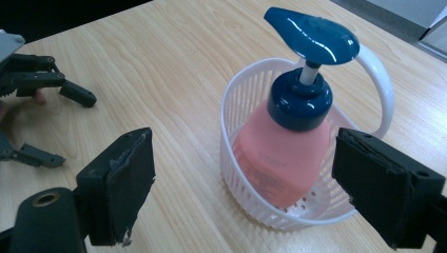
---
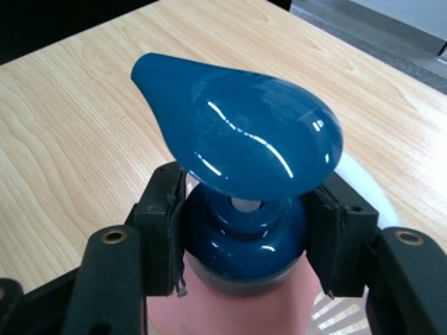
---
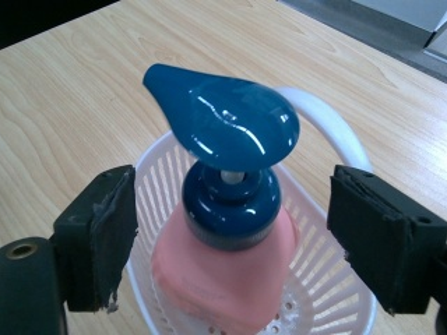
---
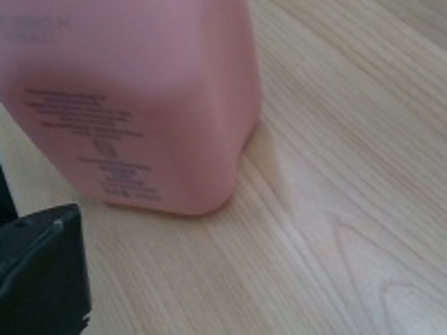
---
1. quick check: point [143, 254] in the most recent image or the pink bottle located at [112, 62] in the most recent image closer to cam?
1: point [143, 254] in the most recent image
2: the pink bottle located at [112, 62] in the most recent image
2: the pink bottle located at [112, 62] in the most recent image
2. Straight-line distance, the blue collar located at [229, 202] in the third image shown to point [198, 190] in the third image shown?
1.3 cm.
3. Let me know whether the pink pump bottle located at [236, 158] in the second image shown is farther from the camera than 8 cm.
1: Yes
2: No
2: No
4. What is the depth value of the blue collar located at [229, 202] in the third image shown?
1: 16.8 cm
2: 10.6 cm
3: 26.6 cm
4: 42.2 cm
2: 10.6 cm
